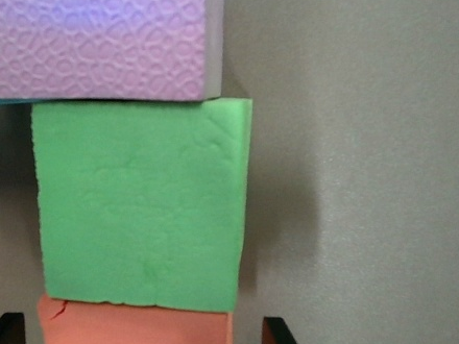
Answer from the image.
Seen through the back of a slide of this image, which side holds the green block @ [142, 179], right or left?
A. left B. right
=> B
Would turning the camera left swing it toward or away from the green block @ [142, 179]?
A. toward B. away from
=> A
